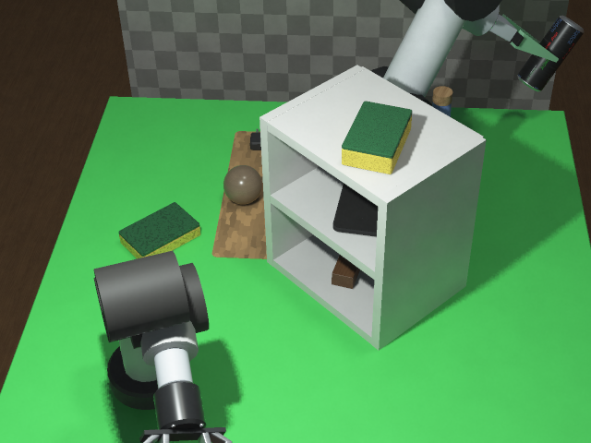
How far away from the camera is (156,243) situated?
5.323 ft

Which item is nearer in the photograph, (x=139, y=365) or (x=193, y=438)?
(x=193, y=438)

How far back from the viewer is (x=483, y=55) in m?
2.06

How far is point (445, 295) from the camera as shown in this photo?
154.3cm

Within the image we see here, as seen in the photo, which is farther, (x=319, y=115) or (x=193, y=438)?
(x=319, y=115)

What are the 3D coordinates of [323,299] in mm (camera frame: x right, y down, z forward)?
(43, 119, 1540)

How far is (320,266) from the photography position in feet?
5.23

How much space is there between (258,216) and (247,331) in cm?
25.7

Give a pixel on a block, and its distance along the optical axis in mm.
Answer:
[344, 273], 1545 mm

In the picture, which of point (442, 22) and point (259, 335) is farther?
point (442, 22)

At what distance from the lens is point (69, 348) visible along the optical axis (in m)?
1.50

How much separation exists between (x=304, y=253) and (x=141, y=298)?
1.620ft

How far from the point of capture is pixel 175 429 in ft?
3.81

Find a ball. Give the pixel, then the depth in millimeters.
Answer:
[243, 185], 1681 millimeters

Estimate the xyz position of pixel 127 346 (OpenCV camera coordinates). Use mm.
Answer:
(-225, 168, 1358)

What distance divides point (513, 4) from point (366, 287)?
746 mm

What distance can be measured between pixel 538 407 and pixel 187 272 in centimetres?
53.1

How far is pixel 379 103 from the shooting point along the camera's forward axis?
1.39 meters

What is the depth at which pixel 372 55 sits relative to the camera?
6.834 feet
